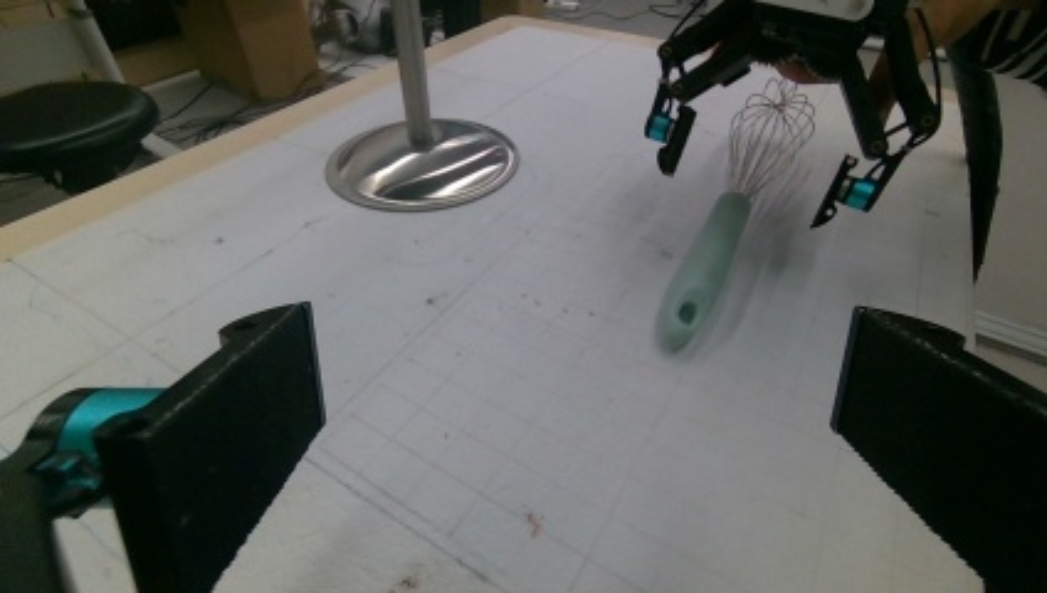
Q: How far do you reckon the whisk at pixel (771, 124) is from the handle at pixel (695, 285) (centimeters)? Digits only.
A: 27.7
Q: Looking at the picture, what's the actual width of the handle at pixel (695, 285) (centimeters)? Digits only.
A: 2.6
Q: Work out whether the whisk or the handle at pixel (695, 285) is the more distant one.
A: whisk
